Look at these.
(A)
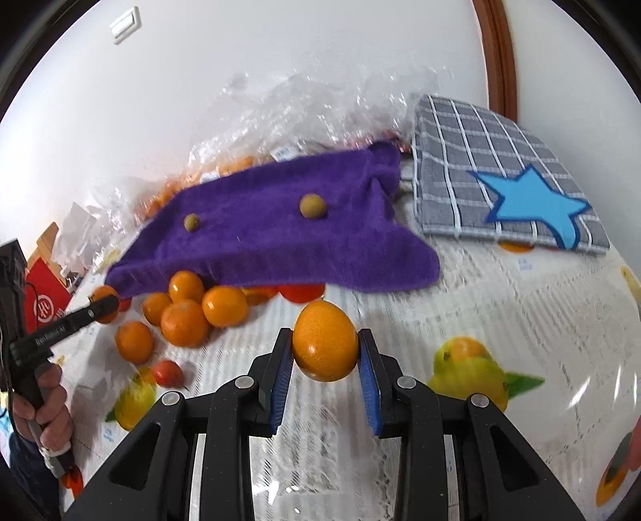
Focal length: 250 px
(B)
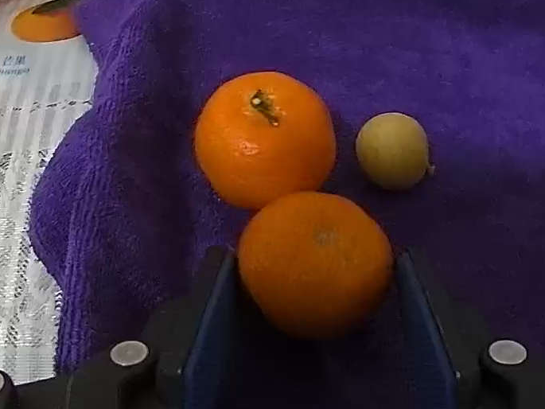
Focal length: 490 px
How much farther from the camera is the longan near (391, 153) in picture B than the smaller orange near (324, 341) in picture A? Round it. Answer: 0.05 m.
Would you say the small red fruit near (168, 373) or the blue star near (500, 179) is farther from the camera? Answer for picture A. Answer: The blue star.
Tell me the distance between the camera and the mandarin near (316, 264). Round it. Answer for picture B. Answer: 0.10 m.
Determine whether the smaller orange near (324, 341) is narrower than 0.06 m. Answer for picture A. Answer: Yep.
